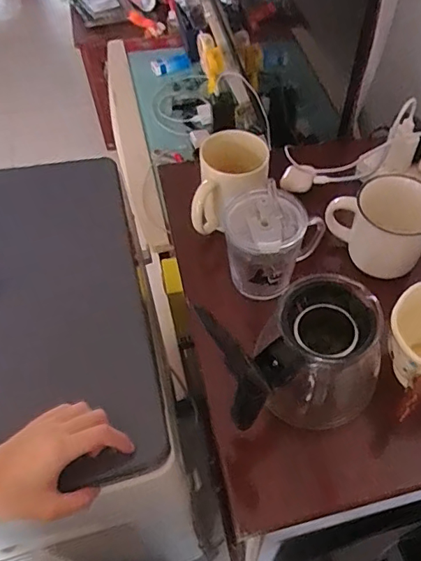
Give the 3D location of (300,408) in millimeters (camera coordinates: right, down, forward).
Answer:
(89, 125, 457)

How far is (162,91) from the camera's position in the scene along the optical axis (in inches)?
59.01

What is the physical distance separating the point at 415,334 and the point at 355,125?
0.377 metres

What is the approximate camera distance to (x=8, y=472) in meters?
0.414

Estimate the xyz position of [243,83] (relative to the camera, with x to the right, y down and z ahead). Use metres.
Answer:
(0.087, -0.469, 1.214)

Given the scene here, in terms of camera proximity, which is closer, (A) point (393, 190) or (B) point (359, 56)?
(A) point (393, 190)

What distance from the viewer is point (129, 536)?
28.86 inches

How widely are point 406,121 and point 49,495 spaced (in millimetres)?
573

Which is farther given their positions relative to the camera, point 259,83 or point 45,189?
point 259,83

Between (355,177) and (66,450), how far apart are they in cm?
46.4

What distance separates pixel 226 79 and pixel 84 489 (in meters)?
1.052

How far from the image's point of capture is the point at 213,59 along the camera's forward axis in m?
1.286

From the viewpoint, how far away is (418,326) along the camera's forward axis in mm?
478

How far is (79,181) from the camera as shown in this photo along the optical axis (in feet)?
2.390

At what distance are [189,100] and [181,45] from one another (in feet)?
0.895

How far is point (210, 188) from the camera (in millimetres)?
571

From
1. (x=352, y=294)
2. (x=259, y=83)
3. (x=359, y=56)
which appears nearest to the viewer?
(x=352, y=294)

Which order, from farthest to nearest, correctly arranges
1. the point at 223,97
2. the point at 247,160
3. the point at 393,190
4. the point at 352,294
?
the point at 223,97 > the point at 247,160 > the point at 393,190 > the point at 352,294

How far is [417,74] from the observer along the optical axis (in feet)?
2.673

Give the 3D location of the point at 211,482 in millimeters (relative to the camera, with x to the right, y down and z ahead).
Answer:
(5, 483, 1126)

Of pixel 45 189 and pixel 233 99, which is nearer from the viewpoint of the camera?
pixel 45 189

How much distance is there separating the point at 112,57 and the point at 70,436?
1.481 metres

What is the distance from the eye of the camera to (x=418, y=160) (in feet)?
2.059
